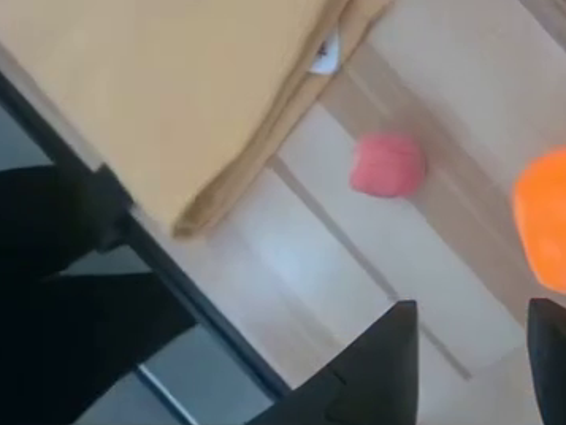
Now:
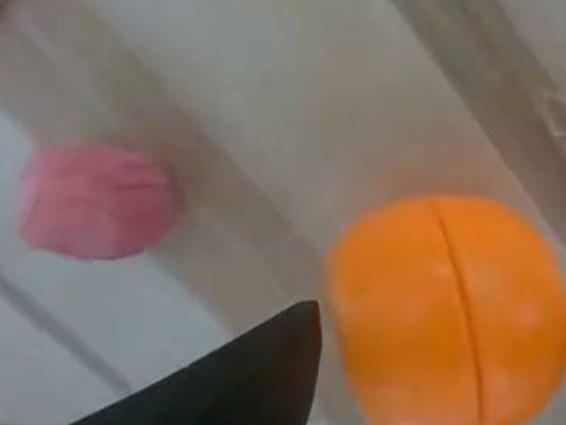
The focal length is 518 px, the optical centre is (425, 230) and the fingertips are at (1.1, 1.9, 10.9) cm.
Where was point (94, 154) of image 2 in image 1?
[386, 138]
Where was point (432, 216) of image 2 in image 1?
out of view
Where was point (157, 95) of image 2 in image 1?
[417, 105]
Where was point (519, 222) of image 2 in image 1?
out of view
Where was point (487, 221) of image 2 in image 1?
out of view
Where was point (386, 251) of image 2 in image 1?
[543, 172]
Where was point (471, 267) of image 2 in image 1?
out of view
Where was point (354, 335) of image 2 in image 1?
[528, 228]
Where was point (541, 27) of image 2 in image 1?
out of view
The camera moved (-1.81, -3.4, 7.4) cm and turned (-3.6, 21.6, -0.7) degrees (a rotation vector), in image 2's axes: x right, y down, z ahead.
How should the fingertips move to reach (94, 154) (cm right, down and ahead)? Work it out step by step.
In image 1: (386, 138)
Lens distortion: small
Corrected for the turn = (386, 138) rotated by (3.6, -21.6, 0.7) degrees = (173, 90)
Disparity in x = 173 - 94 = 79 px
Pixels from centre = 173 - 425 = -252 px
Depth = (focal length * move right - pixels from centre * move ahead) / disparity = (518 * (-1.81) - (-252) * 7.4) / 79 = (-937.58 - (-1864.8)) / 79 = 927.22 / 79 = 11.7 cm
Right of the camera = (x - centre x) * depth / focal length = (94 - 425) * 11.7 / 518 = -7.5 cm
Down from the camera = (y - centre y) * depth / focal length = (154 - 230) * 11.7 / 518 = -1.7 cm
From the fingertips = (right, down, depth) - fingertips = (-7.5, -1.7, 11.7) - (1.1, 1.9, 10.9) = (-8.6, -3.6, 0.8) cm
Between the fingers? no
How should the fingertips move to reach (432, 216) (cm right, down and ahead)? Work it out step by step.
In image 1: out of view, so can't triangulate
Estimated depth ~ 10.3 cm
Right of the camera = (x - centre x) * depth / focal length = (432 - 425) * 10.3 / 518 = 0.1 cm
Down from the camera = (y - centre y) * depth / focal length = (216 - 230) * 10.3 / 518 = -0.3 cm
From the fingertips = (right, down, depth) - fingertips = (0.1, -0.3, 10.3) - (1.1, 1.9, 10.9) = (-1.0, -2.2, -0.6) cm
Between the fingers? no
